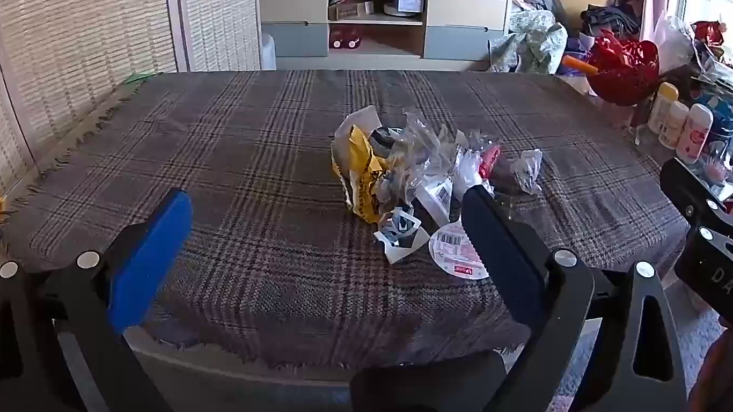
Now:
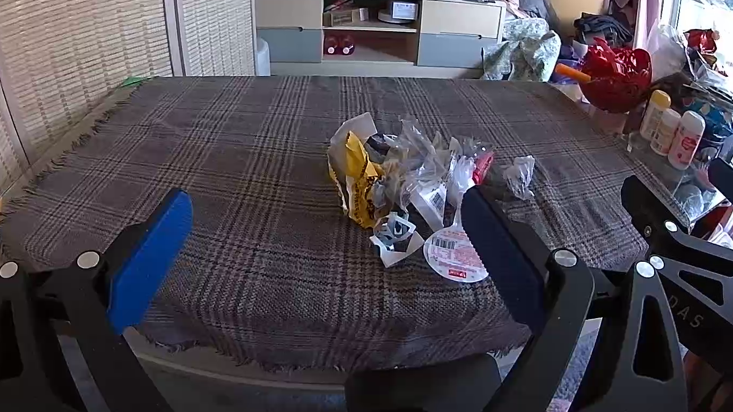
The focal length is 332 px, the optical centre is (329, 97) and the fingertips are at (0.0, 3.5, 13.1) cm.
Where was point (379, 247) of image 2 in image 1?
[384, 243]
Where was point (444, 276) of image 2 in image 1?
[450, 272]
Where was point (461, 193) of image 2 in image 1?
[466, 188]
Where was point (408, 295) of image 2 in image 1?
[413, 292]
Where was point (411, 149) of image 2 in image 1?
[416, 143]
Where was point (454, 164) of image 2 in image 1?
[460, 158]
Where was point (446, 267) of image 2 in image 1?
[452, 263]
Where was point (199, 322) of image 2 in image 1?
[203, 320]
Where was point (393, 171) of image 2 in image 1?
[398, 166]
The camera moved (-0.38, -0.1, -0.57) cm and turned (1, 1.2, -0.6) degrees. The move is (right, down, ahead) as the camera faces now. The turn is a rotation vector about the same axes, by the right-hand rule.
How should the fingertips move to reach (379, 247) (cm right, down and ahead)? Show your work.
Match in image 1: (384, 243)
Lens distortion: small
With the camera's turn undone = (384, 243) rotated by (-1, -1.2, 0.6) degrees = (376, 250)
Disparity in x = 376 - 379 = -3 px, too small to triangulate
Estimated depth ≈ 28.7 cm
Right of the camera ≈ 4.8 cm
Down from the camera ≈ 14.2 cm
Offset = (right, down, depth) - fingertips = (4.8, 14.2, 28.7) - (0.0, 3.5, 13.1) = (4.8, 10.7, 15.6) cm
Would the fingertips close on that exact spot? no
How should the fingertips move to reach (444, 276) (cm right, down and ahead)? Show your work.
Match in image 1: (450, 272)
Lens distortion: too large to triangulate
Estimated depth ≈ 23.8 cm
Right of the camera ≈ 9.7 cm
Down from the camera ≈ 15.1 cm
Offset = (right, down, depth) - fingertips = (9.7, 15.1, 23.8) - (0.0, 3.5, 13.1) = (9.7, 11.6, 10.7) cm
Would the fingertips close on that exact spot? no
